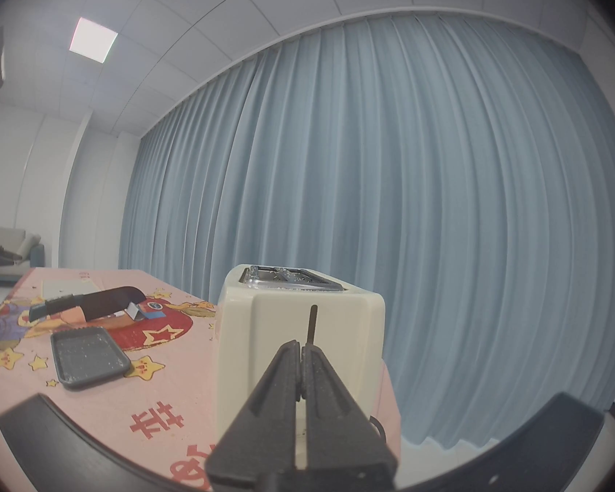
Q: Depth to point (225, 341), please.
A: 9.9 centimetres
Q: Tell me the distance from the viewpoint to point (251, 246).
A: 113.6 centimetres
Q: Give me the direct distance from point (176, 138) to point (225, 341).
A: 268.4 centimetres
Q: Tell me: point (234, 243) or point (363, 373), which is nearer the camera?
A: point (363, 373)
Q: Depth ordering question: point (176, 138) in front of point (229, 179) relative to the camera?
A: no
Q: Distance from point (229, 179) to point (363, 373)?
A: 136.8 centimetres
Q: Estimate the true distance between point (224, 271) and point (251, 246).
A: 27.6 centimetres
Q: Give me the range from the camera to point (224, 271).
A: 119.8 centimetres
